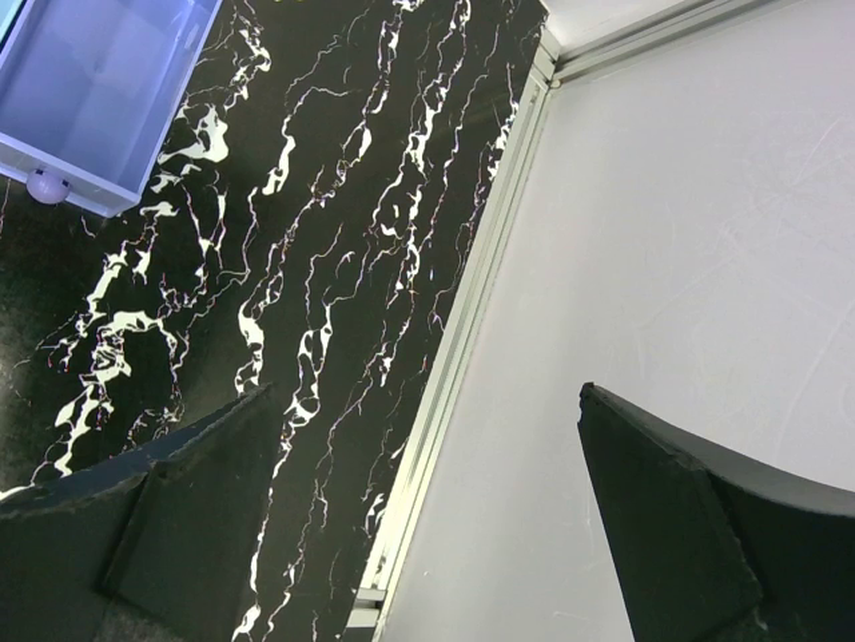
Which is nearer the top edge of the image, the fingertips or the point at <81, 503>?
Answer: The fingertips.
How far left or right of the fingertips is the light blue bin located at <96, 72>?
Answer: Left 8.2 inches.
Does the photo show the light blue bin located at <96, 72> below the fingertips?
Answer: No.
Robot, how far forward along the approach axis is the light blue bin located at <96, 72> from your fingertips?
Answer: 9.8 inches.
